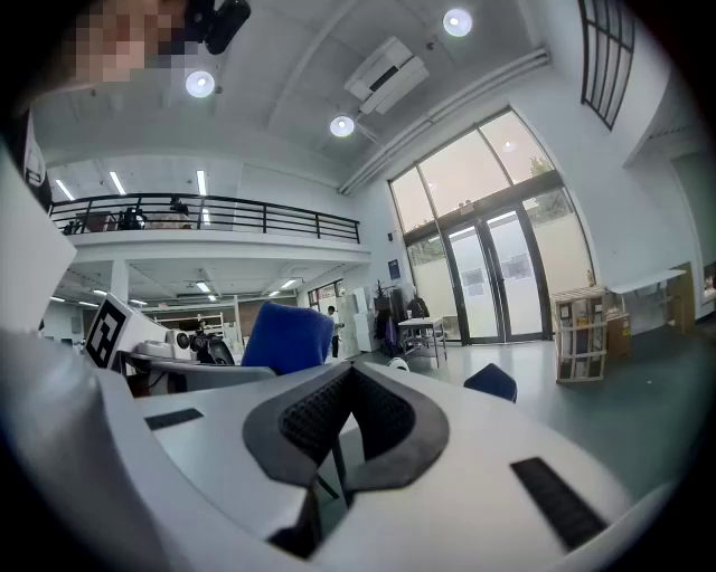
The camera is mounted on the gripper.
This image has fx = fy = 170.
**Question:** What distance is the spot at column 232, row 207 from the camera at?
**Answer:** Its depth is about 2.77 m.

**Question:** Give a pixel on a chair, and its distance along the optical axis in metres. Don't guess: give "unknown" if it isn't shown.
**Answer:** column 492, row 381, 0.63 m

**Question:** Give me the range from the camera to the spot at column 322, row 250.
**Answer:** Roughly 3.67 m from the viewpoint.

